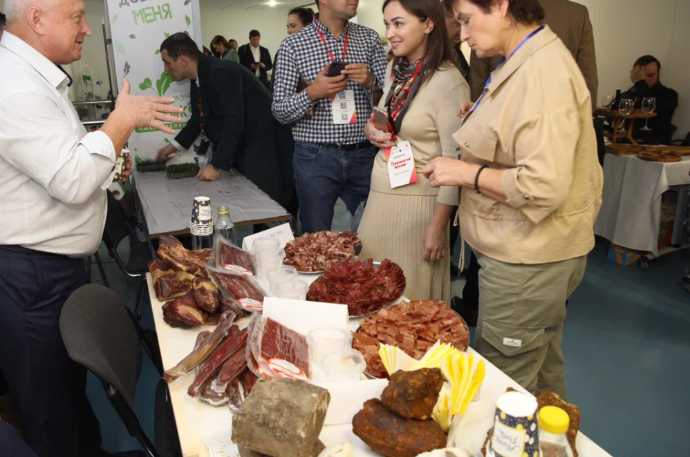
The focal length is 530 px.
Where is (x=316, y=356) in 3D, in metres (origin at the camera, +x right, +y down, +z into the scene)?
(-0.07, 0.32, 1.33)

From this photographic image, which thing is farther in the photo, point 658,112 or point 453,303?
point 658,112

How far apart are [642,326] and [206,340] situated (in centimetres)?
303

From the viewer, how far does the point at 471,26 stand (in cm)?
157

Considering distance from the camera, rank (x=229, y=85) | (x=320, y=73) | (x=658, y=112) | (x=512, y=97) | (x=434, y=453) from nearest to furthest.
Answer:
(x=434, y=453)
(x=512, y=97)
(x=320, y=73)
(x=229, y=85)
(x=658, y=112)

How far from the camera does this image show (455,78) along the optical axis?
2018mm

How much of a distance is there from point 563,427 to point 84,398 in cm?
185

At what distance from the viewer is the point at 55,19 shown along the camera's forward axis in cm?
176

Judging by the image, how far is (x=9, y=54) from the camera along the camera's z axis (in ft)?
5.57

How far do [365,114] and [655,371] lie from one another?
2062mm

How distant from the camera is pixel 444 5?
172 cm

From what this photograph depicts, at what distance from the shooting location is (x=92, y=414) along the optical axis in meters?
2.13

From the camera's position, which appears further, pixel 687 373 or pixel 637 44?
pixel 637 44

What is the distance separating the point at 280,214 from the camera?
274cm

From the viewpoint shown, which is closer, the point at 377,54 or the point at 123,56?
the point at 377,54

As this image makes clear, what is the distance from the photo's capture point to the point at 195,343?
146 cm

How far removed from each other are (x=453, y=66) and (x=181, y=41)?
2182 millimetres

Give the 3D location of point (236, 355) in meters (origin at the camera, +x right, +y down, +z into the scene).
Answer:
(-0.26, 0.31, 1.30)

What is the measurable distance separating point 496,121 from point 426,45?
67cm

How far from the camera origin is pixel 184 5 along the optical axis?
3687 millimetres

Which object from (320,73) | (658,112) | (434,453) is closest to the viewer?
(434,453)

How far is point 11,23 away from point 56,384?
1268 mm

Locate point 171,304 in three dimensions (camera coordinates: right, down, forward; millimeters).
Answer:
(-517, 224, 1573)
